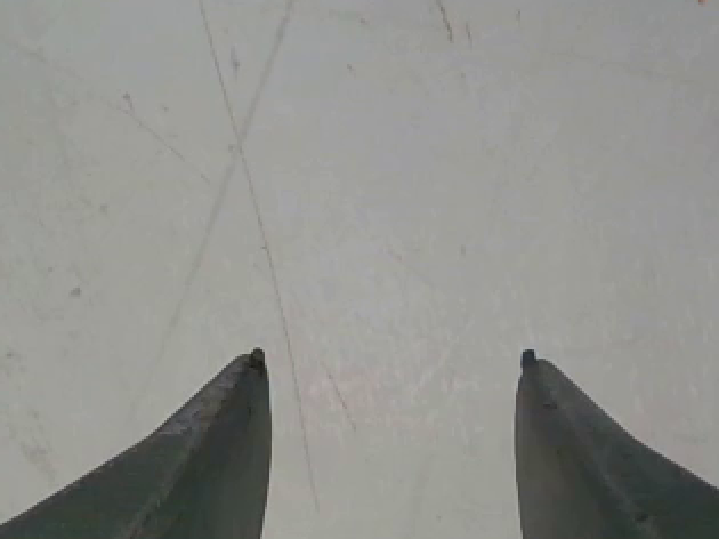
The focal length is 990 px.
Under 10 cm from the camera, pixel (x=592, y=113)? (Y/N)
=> N
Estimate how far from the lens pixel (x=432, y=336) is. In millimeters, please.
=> Around 266 mm
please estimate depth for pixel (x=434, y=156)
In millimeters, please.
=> Around 248 mm
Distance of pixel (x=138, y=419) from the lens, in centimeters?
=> Around 32.5 cm
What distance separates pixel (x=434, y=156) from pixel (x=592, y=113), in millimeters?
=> Around 42 mm
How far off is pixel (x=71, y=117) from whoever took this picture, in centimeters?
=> Around 29.6 cm
